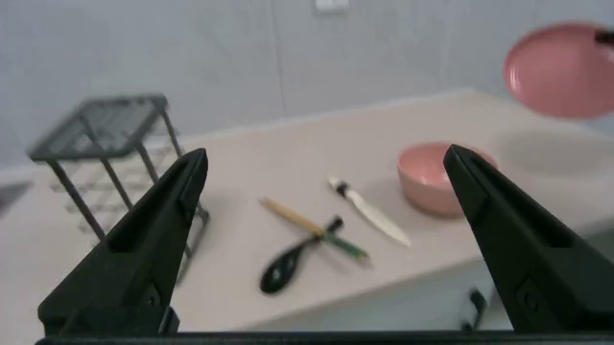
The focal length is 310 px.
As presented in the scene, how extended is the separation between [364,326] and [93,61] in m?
0.769

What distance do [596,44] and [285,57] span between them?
1.981ft

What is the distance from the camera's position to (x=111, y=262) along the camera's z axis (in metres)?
0.076

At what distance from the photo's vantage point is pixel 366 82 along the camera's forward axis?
2.957 ft

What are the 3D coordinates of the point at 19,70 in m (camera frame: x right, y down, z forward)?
(-0.612, -0.227, 0.670)

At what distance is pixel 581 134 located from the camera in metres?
0.683

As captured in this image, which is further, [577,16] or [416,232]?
[577,16]

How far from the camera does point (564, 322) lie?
70 millimetres

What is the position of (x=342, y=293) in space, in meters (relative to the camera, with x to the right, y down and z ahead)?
(0.043, 0.141, 0.376)

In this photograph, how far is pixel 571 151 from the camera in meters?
0.622

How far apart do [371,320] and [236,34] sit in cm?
67.3

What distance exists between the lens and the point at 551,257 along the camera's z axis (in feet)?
0.251

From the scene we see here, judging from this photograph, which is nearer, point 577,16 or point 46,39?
point 46,39

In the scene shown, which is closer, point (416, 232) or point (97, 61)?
point (416, 232)

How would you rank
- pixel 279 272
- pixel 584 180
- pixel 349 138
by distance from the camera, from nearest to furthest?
1. pixel 279 272
2. pixel 584 180
3. pixel 349 138

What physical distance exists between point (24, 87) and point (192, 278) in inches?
24.90

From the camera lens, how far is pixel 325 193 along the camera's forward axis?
0.569 meters

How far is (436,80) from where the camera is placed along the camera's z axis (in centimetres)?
96.3

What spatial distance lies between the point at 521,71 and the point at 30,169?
1092mm

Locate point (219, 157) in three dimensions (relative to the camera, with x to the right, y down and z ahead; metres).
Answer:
(-0.204, -0.044, 0.739)

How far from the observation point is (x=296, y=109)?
88.6 centimetres

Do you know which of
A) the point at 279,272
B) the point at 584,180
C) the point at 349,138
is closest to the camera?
the point at 279,272

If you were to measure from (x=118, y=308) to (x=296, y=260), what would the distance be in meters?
0.346
